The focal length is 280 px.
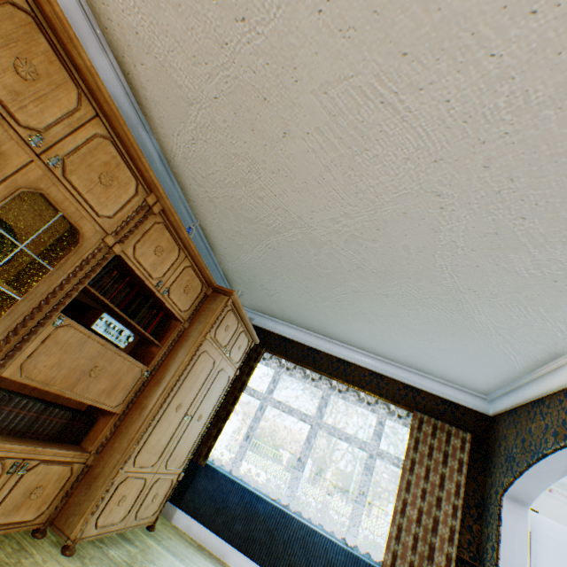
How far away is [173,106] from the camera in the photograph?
239 cm

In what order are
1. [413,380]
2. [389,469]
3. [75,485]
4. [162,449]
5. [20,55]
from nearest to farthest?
1. [20,55]
2. [75,485]
3. [162,449]
4. [413,380]
5. [389,469]

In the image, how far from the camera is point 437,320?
3.15 metres

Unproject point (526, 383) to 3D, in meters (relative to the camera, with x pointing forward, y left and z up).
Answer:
(3.25, -2.79, -1.14)

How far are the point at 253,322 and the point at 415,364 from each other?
2774 mm

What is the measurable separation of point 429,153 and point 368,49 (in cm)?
70

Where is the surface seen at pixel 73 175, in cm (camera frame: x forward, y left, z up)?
(175, 129, 66)

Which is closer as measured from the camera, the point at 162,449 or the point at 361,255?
the point at 361,255

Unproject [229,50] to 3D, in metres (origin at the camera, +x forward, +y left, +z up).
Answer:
(1.84, 0.35, 1.51)

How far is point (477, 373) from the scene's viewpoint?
3666mm

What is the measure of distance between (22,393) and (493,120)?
360 cm

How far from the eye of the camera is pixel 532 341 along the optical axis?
9.08 ft

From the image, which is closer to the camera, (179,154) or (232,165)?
(232,165)

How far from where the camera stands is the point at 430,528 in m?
3.38

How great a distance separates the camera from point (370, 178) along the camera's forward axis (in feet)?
6.98

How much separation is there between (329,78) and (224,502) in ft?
15.9

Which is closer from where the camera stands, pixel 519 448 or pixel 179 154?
pixel 179 154

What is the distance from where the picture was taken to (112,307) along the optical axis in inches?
92.4

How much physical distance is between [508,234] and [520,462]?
8.85ft

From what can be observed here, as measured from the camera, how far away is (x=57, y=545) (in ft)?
7.42

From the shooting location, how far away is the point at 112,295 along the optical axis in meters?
2.35

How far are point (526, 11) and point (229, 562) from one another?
212 inches

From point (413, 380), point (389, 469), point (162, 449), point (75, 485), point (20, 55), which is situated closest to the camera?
point (20, 55)
